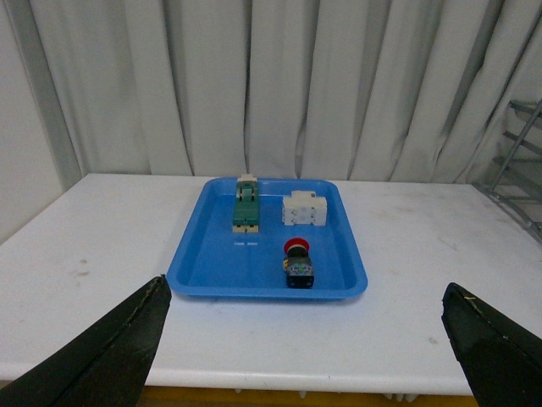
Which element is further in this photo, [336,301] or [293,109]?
[293,109]

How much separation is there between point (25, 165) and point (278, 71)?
48.8cm

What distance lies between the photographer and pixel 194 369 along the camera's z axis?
14.38 inches

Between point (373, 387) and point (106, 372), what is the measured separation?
0.359m

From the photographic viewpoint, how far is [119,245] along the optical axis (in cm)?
55.9

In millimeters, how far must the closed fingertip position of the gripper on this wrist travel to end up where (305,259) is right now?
373

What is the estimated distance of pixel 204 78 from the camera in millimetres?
636

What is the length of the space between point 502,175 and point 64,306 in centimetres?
81.5

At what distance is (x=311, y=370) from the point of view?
0.366 m

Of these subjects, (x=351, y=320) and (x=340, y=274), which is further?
(x=340, y=274)

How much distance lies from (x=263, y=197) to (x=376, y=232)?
0.226m

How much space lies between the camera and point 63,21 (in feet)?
1.948

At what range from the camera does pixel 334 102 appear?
65.3 cm

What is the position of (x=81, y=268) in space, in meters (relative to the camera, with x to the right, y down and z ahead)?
(-0.286, 0.091, 0.508)

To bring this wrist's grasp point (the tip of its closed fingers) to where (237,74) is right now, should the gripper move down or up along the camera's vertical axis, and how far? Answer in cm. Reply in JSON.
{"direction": "up", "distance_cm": 27.3}

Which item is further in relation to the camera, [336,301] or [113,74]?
[113,74]

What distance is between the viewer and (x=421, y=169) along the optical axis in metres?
0.729

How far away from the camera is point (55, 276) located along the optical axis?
1.610 ft

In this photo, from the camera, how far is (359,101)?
0.662 meters

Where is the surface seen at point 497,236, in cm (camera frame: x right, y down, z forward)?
(40.0, 5.0, 59.1)

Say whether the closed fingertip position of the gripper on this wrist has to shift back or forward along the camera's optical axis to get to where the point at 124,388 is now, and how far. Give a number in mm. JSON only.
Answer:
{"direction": "back", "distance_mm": 24}

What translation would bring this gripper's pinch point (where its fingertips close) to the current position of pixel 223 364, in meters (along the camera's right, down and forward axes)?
(-0.061, 0.150, 0.270)

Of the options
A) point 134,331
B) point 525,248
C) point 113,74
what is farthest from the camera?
point 113,74

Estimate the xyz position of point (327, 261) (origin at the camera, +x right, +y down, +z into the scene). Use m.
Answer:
(0.087, 0.081, 0.518)

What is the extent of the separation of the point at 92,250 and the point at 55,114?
323 millimetres

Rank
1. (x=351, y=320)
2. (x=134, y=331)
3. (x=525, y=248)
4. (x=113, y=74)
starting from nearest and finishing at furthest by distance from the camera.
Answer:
(x=134, y=331) → (x=351, y=320) → (x=525, y=248) → (x=113, y=74)

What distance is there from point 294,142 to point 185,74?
0.249 metres
